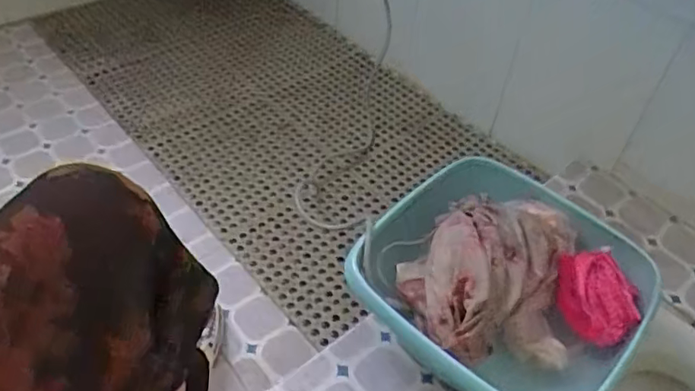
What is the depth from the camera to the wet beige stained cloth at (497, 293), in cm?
68.9
